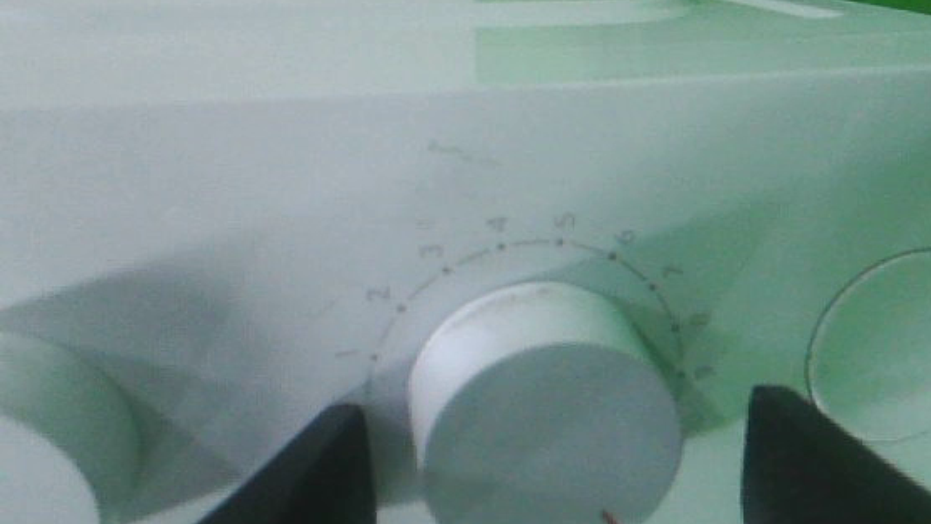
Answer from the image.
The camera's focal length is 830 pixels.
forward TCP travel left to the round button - 1.8 centimetres
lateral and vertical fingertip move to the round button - 6.0 centimetres right, then 0.9 centimetres up
